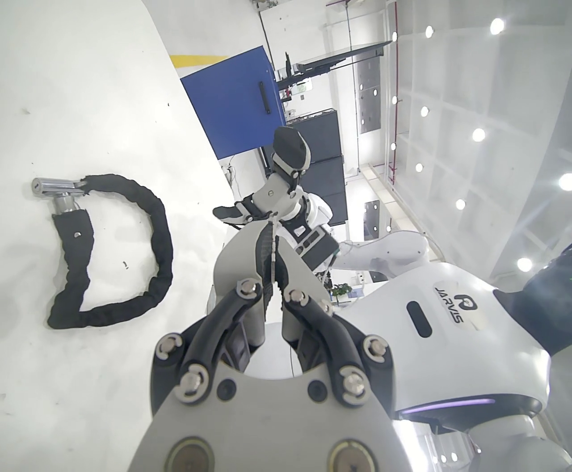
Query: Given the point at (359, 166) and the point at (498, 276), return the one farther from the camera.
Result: The point at (359, 166)
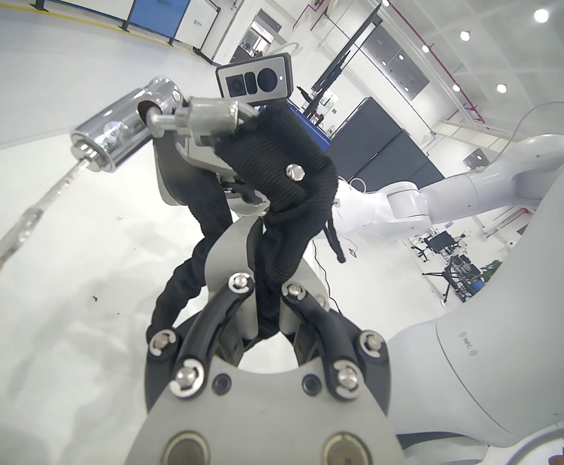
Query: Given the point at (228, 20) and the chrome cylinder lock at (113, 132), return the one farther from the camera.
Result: The point at (228, 20)
